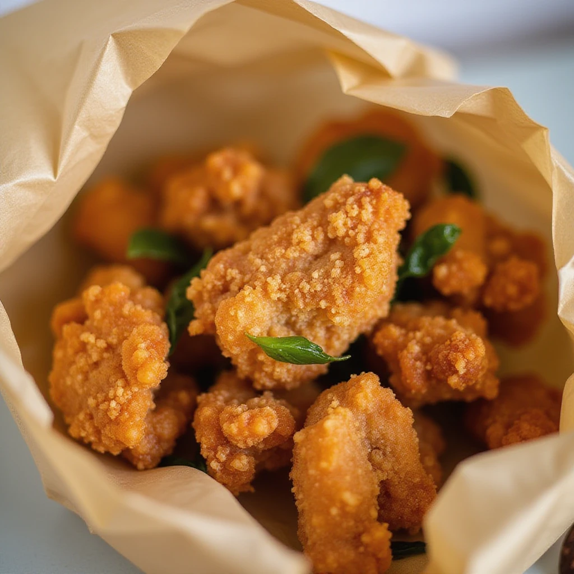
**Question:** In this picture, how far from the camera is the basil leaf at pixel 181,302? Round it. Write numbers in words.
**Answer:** twenty-two centimetres

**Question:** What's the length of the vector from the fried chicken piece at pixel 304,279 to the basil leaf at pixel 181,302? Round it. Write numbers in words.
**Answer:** four centimetres

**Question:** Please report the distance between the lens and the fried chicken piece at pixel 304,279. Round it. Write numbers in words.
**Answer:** twenty centimetres

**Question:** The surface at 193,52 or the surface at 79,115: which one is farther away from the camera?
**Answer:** the surface at 193,52

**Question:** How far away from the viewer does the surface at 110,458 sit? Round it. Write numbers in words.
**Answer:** twenty-one centimetres

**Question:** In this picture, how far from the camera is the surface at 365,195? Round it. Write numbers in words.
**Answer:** twenty centimetres

